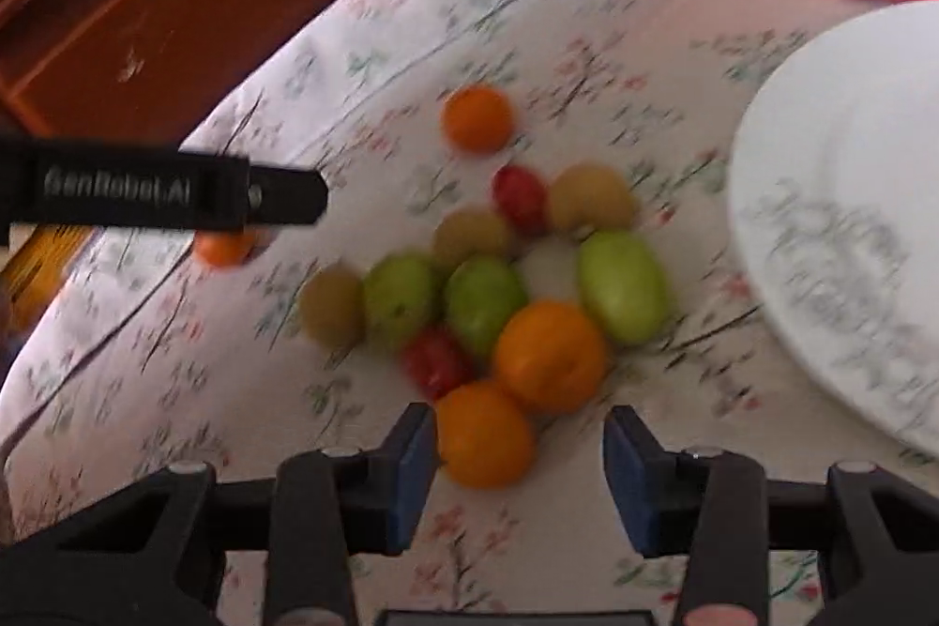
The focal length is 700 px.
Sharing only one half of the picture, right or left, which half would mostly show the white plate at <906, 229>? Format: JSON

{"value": "right"}

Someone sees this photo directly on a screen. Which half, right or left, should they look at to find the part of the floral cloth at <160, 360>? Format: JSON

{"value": "left"}

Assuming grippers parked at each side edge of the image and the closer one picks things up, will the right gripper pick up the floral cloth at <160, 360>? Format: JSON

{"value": "no"}

